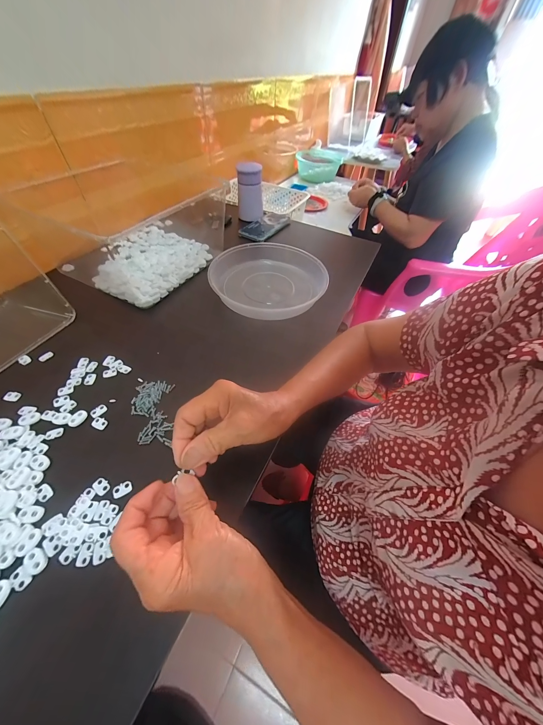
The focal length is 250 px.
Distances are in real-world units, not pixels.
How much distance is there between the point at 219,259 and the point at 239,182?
31.9 centimetres

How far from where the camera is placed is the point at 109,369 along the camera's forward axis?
0.377m

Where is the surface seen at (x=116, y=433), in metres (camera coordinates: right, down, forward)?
(-0.197, 0.090, 0.315)

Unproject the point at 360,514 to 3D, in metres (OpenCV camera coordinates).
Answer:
(0.107, 0.182, 0.297)

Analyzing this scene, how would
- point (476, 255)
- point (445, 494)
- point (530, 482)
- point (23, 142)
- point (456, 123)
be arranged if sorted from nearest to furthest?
point (530, 482) < point (445, 494) < point (23, 142) < point (456, 123) < point (476, 255)

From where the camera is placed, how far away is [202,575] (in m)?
0.163

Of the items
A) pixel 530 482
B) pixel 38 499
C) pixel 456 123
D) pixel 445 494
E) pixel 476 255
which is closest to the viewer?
pixel 530 482

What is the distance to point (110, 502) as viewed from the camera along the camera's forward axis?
0.267 meters

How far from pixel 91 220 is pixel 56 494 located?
0.588m

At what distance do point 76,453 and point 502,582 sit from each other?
407mm

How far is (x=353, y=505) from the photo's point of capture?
1.005ft

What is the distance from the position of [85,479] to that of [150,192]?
711 millimetres

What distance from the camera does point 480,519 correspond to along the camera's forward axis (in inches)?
6.63

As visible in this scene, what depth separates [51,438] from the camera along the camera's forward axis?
307 millimetres

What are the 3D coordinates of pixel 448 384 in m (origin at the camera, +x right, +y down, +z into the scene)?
(0.157, 0.020, 0.219)

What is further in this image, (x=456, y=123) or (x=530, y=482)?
(x=456, y=123)

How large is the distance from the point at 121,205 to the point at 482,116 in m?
1.100

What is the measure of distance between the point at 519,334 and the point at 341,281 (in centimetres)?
76.4

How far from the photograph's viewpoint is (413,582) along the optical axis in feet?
0.664

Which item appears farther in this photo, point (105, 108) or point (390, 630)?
point (105, 108)

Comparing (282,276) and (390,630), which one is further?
(282,276)

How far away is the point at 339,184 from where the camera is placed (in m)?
1.240

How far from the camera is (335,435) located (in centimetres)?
42.4
